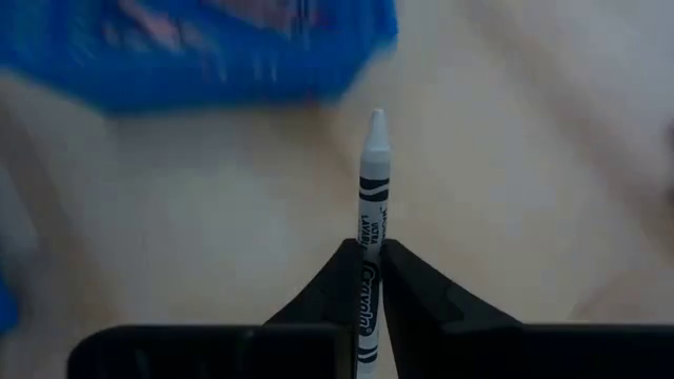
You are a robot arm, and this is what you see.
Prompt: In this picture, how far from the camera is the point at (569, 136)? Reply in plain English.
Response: About 19.0 cm.

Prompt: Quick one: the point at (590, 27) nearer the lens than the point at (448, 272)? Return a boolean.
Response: False

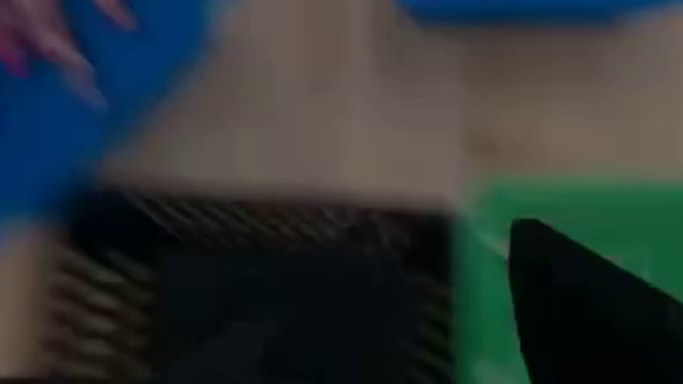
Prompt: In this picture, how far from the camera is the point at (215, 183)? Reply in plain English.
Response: About 23.1 cm.

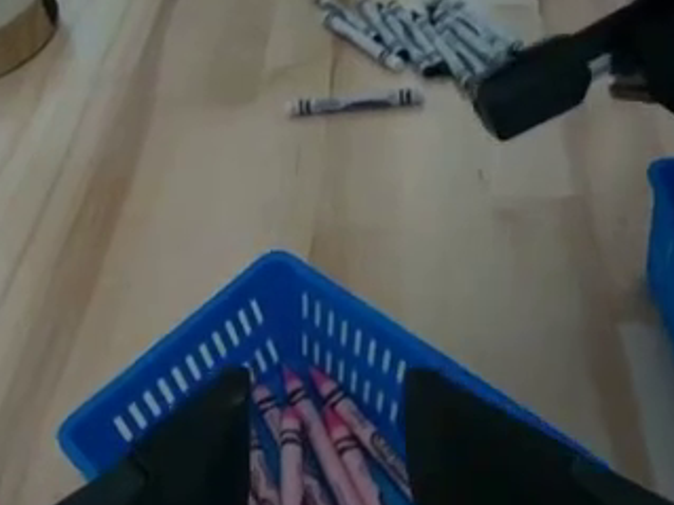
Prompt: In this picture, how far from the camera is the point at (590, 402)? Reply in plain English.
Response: About 28.7 cm.

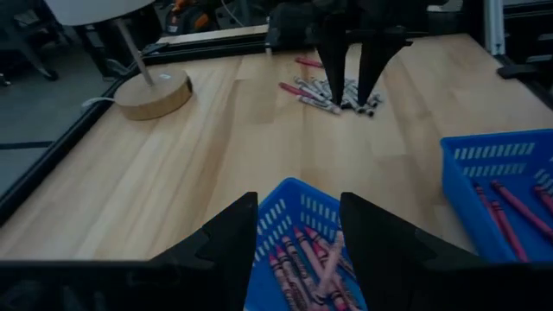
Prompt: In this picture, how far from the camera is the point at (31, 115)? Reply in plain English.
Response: About 243.3 cm.

